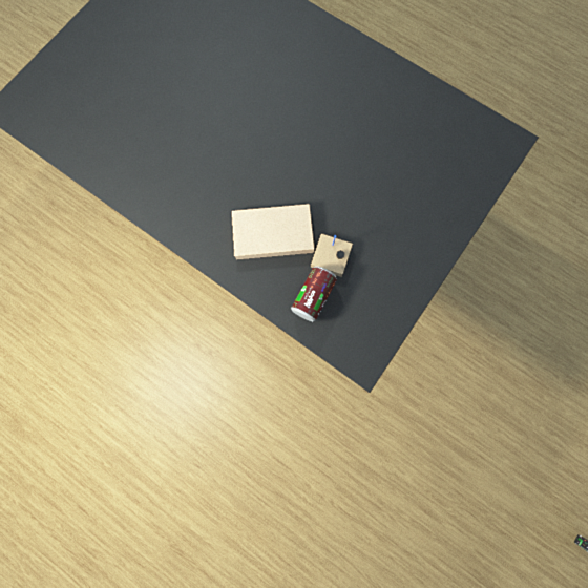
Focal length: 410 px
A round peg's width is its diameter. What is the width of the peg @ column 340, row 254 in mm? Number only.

21

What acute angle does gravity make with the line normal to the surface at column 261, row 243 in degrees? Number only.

0

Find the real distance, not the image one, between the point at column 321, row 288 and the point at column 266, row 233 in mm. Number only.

203

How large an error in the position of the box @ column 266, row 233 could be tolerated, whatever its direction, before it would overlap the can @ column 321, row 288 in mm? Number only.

47

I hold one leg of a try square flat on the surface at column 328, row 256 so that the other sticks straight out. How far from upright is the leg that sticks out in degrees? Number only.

0

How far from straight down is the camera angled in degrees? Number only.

12

